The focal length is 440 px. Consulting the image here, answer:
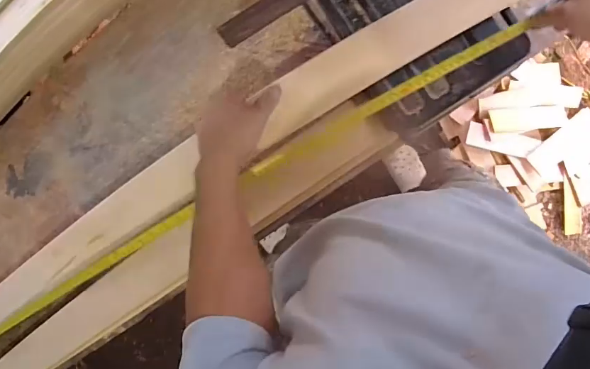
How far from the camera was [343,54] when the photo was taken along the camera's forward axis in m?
0.579

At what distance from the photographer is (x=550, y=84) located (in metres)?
1.185

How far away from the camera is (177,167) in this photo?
0.605 metres

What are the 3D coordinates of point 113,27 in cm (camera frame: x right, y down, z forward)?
(-34.2, -27.4, 71.1)

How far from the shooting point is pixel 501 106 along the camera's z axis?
1195mm

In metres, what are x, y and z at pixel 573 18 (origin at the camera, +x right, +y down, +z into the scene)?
(0.320, -0.193, 0.406)

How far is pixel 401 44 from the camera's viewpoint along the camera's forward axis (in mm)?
568

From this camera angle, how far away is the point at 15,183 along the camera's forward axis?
2.343ft

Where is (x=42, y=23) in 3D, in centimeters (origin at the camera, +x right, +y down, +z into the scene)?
(-44.0, -25.4, 61.1)

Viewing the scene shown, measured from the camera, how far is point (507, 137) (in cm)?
122.3

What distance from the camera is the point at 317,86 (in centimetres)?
58.8

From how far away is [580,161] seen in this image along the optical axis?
1.218 metres
